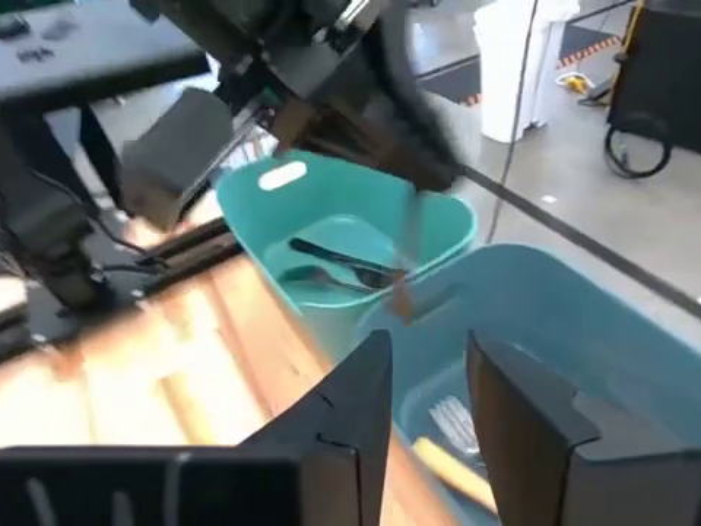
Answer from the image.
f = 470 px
distance from camera to the spot at pixel x=79, y=173	959 millimetres
farther target (the spot at pixel x=492, y=205, the spot at pixel x=397, y=130)	the spot at pixel x=492, y=205
Euclidean distance the spot at pixel x=272, y=100 to the spot at pixel x=397, y=130	54 millimetres
the spot at pixel x=323, y=139 distance from lens	221 millimetres
foreground pick, the spot at pixel x=272, y=100 vs the spot at pixel x=222, y=249	the spot at pixel x=272, y=100
range the spot at pixel x=562, y=124 to the spot at pixel x=492, y=205	802 millimetres
camera-to-spot at pixel x=562, y=124 distance	2403 millimetres
